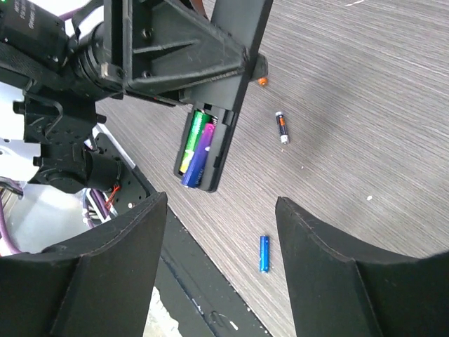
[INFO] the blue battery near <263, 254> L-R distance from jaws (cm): 4.7 right
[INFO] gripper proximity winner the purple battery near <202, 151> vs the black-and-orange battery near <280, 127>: purple battery
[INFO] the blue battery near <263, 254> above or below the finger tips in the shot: below
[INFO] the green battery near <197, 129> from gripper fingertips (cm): 5.7
